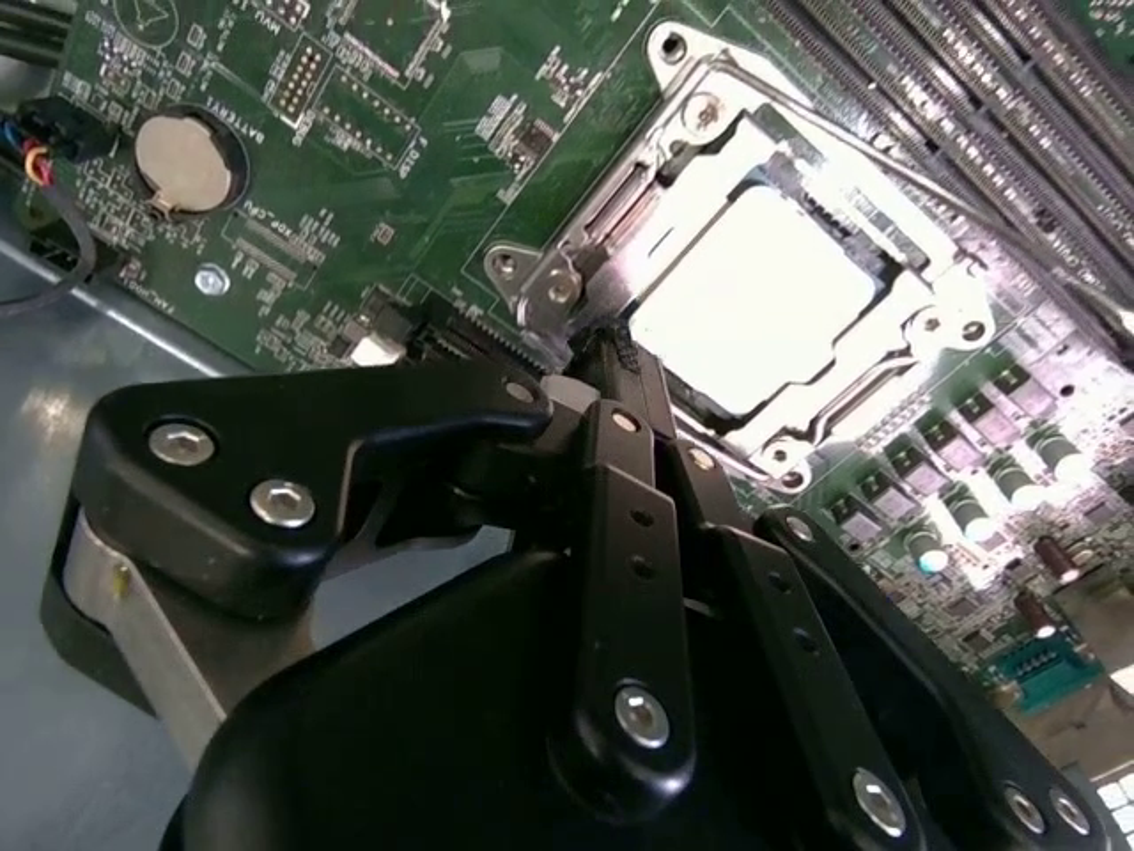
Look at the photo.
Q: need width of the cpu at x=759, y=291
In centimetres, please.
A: 4.3
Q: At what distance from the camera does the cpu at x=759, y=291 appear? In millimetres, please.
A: 153
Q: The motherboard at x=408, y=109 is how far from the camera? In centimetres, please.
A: 14.5
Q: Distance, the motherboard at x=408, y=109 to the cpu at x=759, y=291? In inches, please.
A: 3.3
